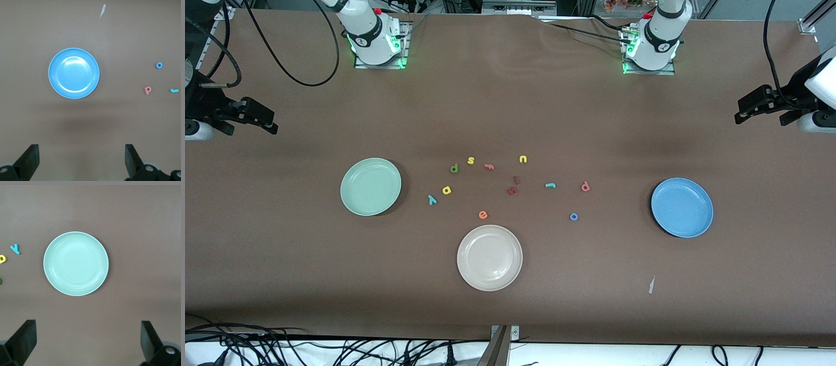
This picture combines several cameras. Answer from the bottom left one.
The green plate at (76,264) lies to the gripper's left.
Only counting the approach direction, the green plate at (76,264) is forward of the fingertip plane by 40.5 centimeters.
